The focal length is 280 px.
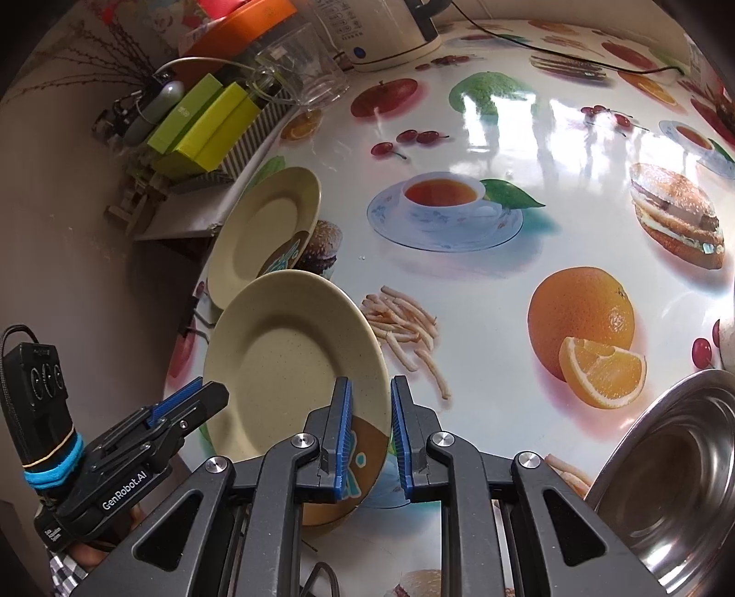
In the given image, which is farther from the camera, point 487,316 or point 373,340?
point 487,316

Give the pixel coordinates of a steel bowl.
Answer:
(666, 482)

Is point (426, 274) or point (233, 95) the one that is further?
point (233, 95)

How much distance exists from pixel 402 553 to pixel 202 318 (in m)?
0.285

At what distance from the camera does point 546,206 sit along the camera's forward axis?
5.53 inches

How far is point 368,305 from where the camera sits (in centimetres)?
17.9

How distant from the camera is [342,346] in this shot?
5.10 inches

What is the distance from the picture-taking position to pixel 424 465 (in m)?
0.071

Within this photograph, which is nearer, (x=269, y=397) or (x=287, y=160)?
(x=269, y=397)

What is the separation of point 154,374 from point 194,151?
89.5 centimetres

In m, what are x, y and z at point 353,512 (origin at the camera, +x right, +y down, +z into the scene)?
(-0.009, 0.121, 0.139)

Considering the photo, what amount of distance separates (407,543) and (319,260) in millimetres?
202

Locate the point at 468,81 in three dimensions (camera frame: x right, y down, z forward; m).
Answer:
(0.104, -0.238, 0.204)

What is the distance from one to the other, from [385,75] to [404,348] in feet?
1.137

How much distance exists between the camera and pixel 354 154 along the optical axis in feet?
0.768

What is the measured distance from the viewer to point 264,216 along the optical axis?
10.00 inches

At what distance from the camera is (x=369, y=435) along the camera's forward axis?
11.1cm

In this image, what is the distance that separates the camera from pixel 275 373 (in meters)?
0.153
